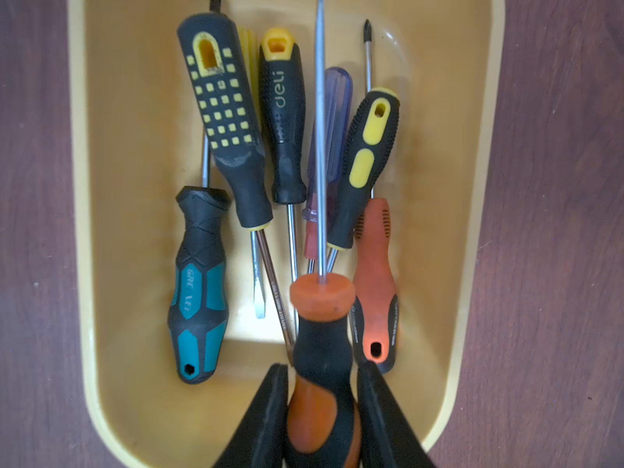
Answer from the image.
<question>Depth ordering question: point (298, 41) in front of the yellow storage box at (133, 121) relative to the camera?</question>
<answer>no</answer>
<question>Any idea how far the yellow storage box at (133, 121) is from the teal-handled screwdriver at (198, 284) (inches)? A rough figure will do. Say it as you would aloud.</question>
<answer>three inches</answer>
<question>How far is the teal-handled screwdriver at (198, 284) from where the picture was taken (inches)? A rough figure will do. Say it as you would aloud.</question>
<answer>six inches</answer>
<question>Estimate the camera's range to point (422, 198). [inches] A rough figure will do. Say it as you would aloud.</question>
<answer>six inches</answer>
<question>Is point (364, 212) at a shallower depth than point (40, 370)?</question>
<answer>yes</answer>
<question>What's the distance to point (511, 39) from the camera position (inches)? A rough figure will do. Say it as you would aloud.</question>
<answer>seven inches</answer>
<question>Find the distance between point (138, 245) and the camera. [inches] A rough figure will do. Say it as you would aloud.</question>
<answer>five inches</answer>
